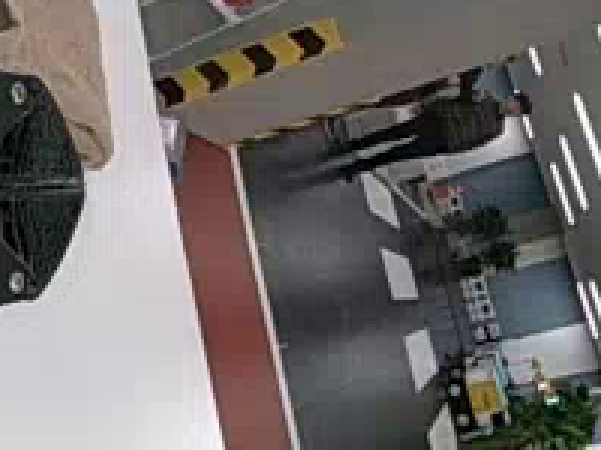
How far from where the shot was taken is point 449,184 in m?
11.44

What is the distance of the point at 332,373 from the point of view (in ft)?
13.36

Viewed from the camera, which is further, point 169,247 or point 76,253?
point 169,247

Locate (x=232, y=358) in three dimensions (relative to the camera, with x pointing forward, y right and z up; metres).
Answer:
(2.818, -0.288, -0.565)

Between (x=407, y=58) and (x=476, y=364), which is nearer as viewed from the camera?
(x=407, y=58)

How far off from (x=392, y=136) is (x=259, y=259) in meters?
3.02

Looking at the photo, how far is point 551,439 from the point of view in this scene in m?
8.31

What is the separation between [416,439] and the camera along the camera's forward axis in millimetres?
5874

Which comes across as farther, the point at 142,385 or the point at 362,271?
the point at 362,271

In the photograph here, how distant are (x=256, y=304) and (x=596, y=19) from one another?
1.99 m

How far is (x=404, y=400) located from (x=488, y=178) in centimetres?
632.4

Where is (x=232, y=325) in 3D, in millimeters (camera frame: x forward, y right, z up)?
(2907, -298, -439)

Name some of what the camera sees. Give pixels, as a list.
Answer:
- towel (37,7)

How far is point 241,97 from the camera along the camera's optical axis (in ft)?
8.49

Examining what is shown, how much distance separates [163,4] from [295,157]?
226.4 centimetres

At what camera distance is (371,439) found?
14.842 ft

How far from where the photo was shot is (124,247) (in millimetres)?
578

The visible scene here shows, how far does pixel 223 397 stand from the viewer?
103.70 inches
